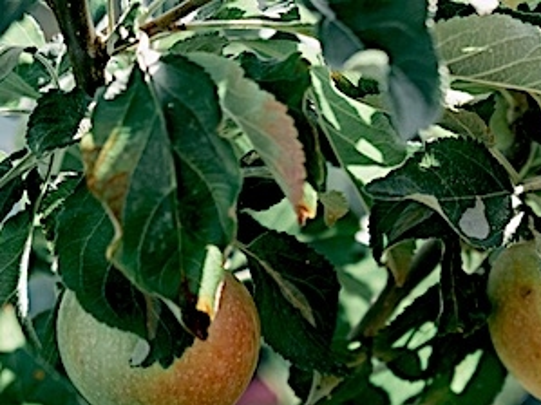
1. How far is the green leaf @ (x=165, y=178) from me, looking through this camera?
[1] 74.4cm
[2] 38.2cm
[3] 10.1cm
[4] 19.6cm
1
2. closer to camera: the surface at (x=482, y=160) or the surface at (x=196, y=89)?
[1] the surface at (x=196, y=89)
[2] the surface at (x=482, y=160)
1
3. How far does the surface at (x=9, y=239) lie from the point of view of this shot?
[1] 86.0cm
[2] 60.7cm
1
